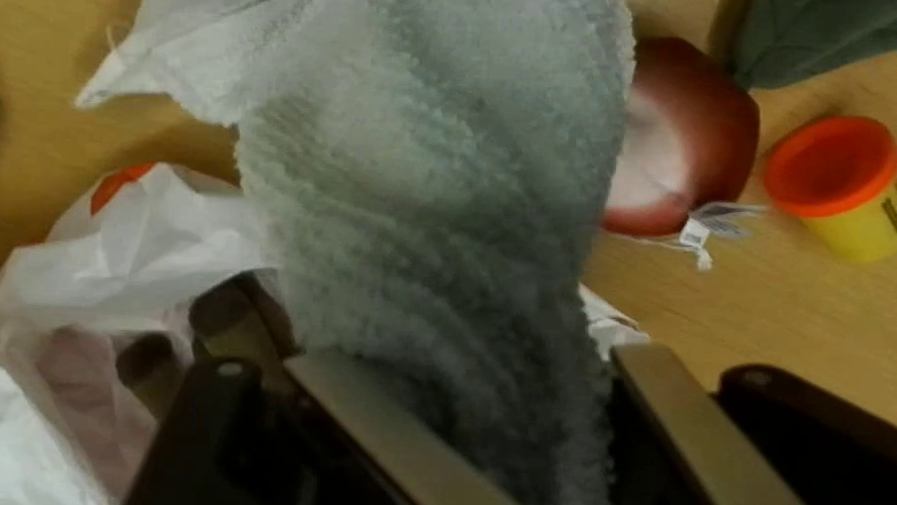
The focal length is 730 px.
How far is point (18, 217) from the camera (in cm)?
37.9
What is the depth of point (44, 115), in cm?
34.6
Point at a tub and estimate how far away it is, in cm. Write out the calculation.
Pixel: (836, 177)
Edges: (821, 118), (850, 257)
Span in pixels = sqrt((850 - 821)^2 + (257 - 118)^2) = 142 px
Actual span ≈ 6.4 cm
Depth = focal length * actual span / span in pixels = 730 * 6.4 / 142 = 32.9 cm
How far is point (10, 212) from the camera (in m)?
0.378
